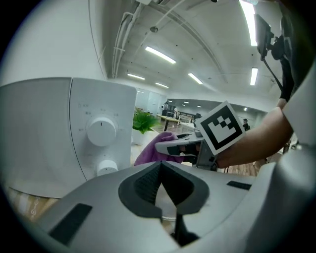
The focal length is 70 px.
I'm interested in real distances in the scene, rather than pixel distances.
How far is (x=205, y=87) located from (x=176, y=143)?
5.77m

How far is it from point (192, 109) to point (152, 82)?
3.66 meters

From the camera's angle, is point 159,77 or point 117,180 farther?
point 159,77

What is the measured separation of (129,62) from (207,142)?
579.9 centimetres

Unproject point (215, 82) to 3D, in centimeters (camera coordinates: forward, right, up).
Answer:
(350.9, 354.4, 266.1)

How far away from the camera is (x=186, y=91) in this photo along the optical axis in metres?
4.92

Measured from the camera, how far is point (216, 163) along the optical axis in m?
0.12

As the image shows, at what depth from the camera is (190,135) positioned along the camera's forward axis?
0.557 ft

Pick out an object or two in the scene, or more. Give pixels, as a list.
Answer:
- plate [165, 200]

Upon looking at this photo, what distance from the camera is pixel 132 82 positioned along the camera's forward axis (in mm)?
4767

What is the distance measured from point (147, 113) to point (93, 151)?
1.122 feet

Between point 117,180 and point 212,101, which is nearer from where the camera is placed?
point 117,180

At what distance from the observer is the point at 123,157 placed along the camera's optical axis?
0.432ft

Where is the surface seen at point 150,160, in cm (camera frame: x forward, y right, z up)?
(19.4, -2.1, -9.1)

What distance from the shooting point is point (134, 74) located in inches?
176.84

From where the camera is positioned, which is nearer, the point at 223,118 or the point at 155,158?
the point at 223,118

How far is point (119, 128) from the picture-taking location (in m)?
0.11

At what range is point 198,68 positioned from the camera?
295.7cm
